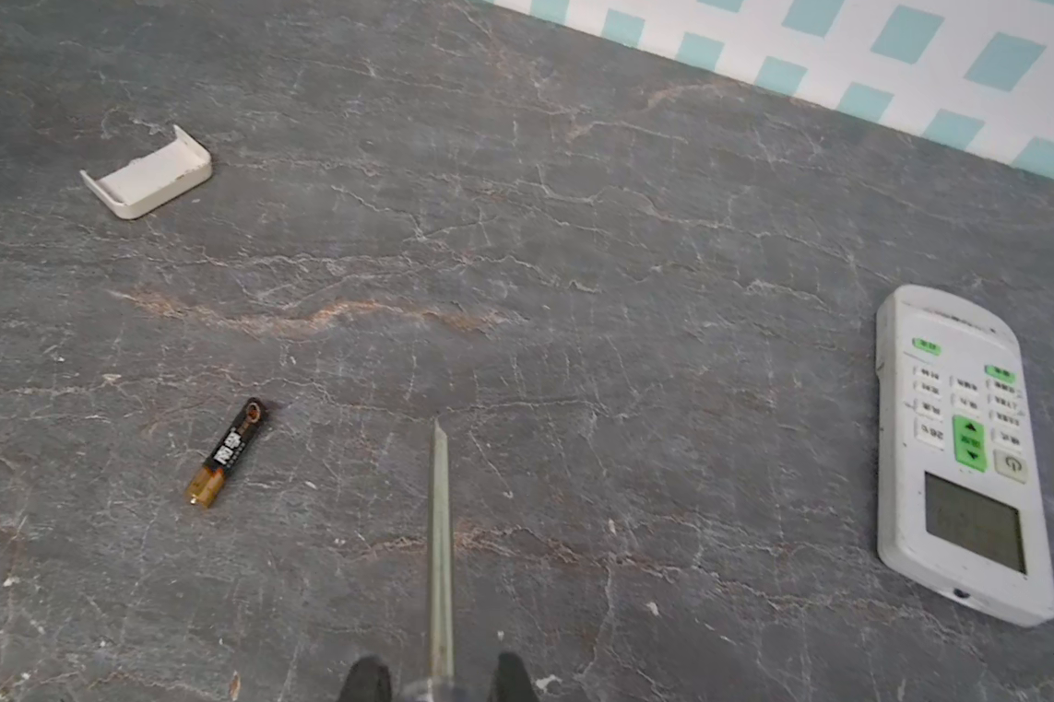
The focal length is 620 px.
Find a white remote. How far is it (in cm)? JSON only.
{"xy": [964, 517], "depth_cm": 23.8}
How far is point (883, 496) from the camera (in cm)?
24.7
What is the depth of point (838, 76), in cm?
44.4
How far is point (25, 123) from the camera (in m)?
0.347
